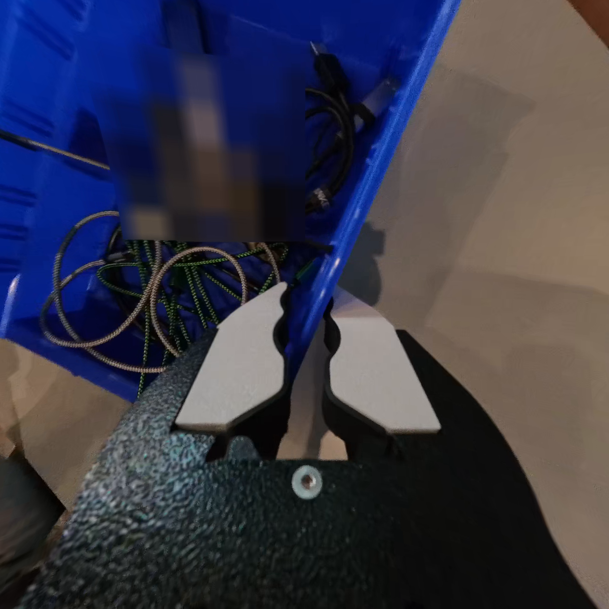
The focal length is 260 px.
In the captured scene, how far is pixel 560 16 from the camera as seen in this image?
162mm

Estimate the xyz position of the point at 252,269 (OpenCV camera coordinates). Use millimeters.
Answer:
(-42, -28, 204)

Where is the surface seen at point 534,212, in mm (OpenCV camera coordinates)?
(158, -63, 175)

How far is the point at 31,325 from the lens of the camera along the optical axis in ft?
0.624

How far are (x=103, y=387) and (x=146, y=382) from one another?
2.9 cm

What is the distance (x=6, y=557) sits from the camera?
262 mm

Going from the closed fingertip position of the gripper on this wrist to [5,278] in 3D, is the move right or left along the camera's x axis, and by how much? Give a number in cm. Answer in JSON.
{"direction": "left", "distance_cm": 20.4}

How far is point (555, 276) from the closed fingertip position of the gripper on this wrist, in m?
0.178

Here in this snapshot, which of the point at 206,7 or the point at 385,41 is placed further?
the point at 206,7

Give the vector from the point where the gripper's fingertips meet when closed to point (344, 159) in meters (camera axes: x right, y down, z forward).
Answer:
(0.026, -0.087, 0.026)

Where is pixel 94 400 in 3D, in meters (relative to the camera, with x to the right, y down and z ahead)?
(-0.200, 0.091, 0.243)

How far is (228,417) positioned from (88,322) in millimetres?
220

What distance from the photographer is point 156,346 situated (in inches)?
8.29

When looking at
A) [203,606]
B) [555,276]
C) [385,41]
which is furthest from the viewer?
[555,276]

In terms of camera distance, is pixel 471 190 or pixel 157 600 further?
pixel 471 190

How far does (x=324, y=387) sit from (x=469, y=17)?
0.836 feet

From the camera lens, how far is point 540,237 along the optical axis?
0.579 feet

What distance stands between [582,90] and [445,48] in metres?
0.091

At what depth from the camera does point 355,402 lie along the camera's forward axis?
6.9cm

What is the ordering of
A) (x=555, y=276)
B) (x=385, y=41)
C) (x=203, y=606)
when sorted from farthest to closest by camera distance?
(x=555, y=276) > (x=385, y=41) > (x=203, y=606)

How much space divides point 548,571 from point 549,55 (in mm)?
266

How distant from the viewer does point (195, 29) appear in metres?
0.179

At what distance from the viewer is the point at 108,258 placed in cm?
20.6

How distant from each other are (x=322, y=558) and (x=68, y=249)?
0.258 metres

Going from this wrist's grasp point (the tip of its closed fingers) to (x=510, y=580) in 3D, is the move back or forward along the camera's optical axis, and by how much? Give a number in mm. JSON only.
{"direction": "back", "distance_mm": 105}

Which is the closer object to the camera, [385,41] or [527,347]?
[385,41]

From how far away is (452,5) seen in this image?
0.283 feet
